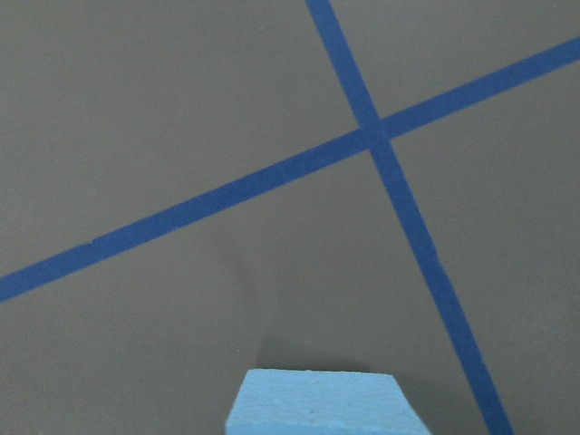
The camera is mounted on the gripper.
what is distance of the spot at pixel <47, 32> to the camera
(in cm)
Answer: 19.3 cm
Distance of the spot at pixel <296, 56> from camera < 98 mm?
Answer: no
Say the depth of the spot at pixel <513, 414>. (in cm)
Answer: 19.5 cm
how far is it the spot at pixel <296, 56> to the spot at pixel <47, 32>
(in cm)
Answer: 11.5 cm
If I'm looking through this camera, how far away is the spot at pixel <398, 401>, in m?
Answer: 0.157 m
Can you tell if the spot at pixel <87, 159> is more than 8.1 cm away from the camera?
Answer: yes
